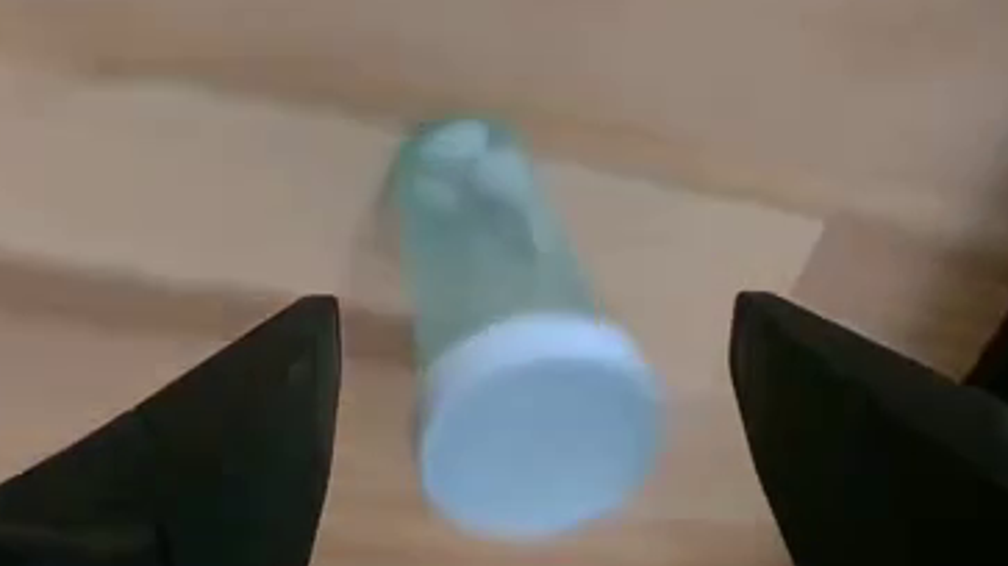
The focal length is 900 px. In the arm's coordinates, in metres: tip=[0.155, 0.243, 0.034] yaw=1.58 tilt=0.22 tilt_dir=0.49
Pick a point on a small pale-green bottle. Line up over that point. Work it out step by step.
Small pale-green bottle: at (495, 328)
Where the gripper would land: (552, 325)
Error right in the image ≈ -0.009 m
Error up in the image ≈ 0.010 m
Image right, in the arm's axes = (cos(yaw), sin(yaw)) = (cos(1.58), sin(1.58)) = (-0.009, 1.000)
Image up, in the arm's axes = (-sin(yaw), cos(yaw)) = (-1.000, -0.009)
Move = error right * image right + error up * image up = -0.009 * (-0.009, 1.000) + 0.010 * (-1.000, -0.009) = (-0.010, -0.009) m
Target = tip + move = (0.155, 0.243) + (-0.010, -0.009) = (0.145, 0.234) m
Length of the move = sqrt((-0.010)^2 + (-0.009)^2) = 0.013 m
Already lined up (within 0.02 m)? 0.013 < 0.02, so yes
